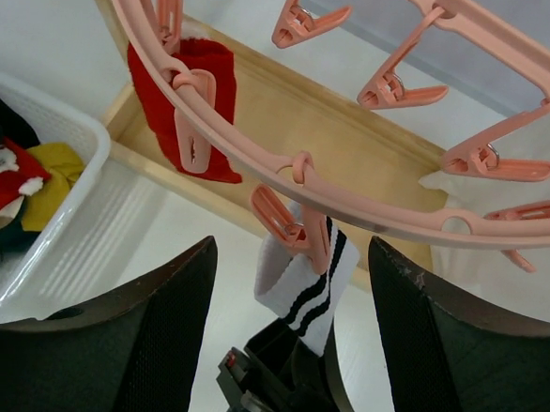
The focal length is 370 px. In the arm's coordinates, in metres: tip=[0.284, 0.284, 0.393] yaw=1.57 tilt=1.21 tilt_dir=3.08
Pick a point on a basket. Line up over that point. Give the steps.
Basket: pixel (54, 120)
Where the gripper would land: (278, 258)
Offset right in the picture ≈ -0.251 m
Offset up in the picture ≈ 0.198 m
Picture right, in the arm's axes = (cos(yaw), sin(yaw)) = (cos(1.57), sin(1.57)) = (0.001, 1.000)
Picture up, in the arm's axes = (-sin(yaw), cos(yaw)) = (-1.000, 0.001)
Move = offset right × picture right + offset up × picture up = -0.251 × (0.001, 1.000) + 0.198 × (-1.000, 0.001) = (-0.198, -0.251) m
Goal = tip + move = (0.284, 0.284) + (-0.198, -0.251) = (0.086, 0.033) m
Distance to move = √((-0.198)² + (-0.251)²) = 0.320 m
Lined up to begin with (within 0.02 m)? 0.320 ≥ 0.02, so no
